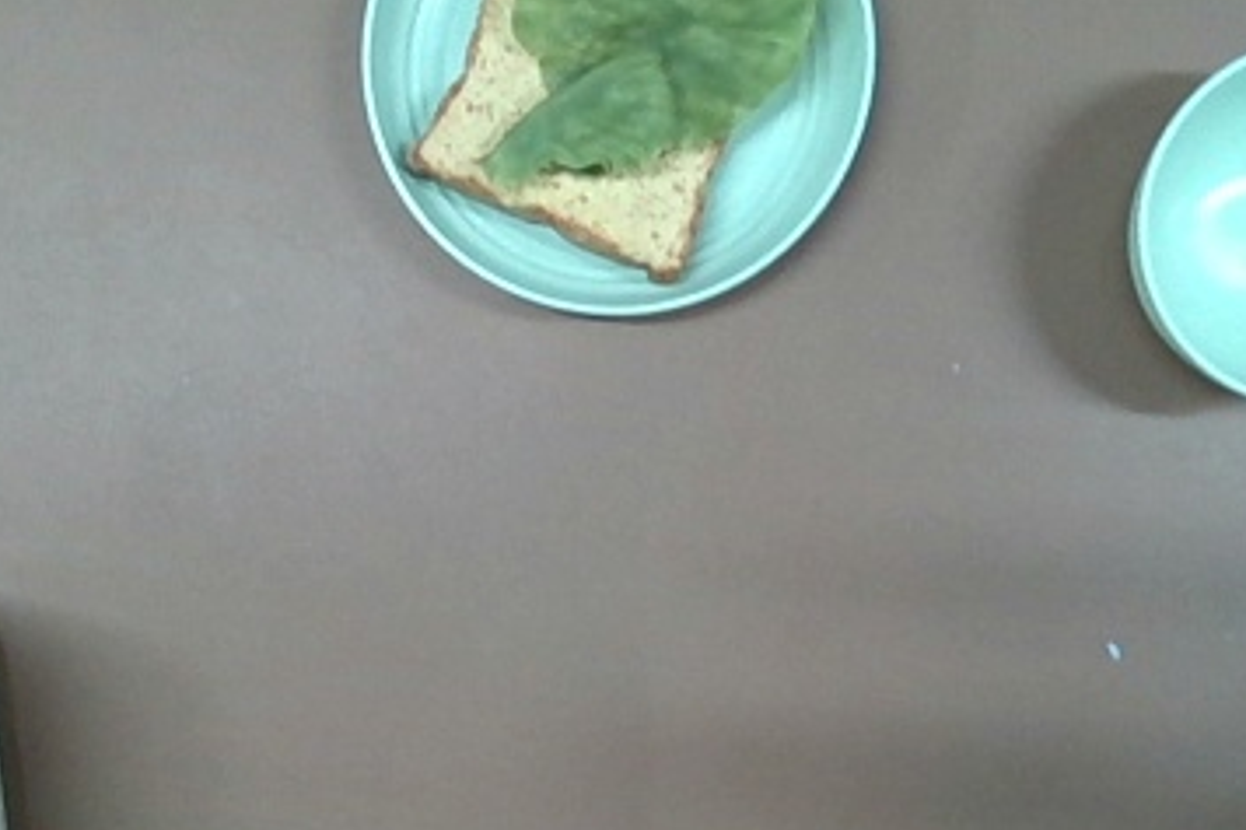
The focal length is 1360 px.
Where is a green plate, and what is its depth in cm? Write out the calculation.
Location: (789, 162)
Opposite edges: (365, 54), (873, 54)
Apparent span = 873 - 365 = 508 px
True span ~ 20.0 cm
Distance from the camera = focal length * true span / apparent span = 1360 * 20.0 / 508 = 53.5 cm
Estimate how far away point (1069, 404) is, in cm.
55.3
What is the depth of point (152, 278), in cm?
56.5
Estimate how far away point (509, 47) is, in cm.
52.9
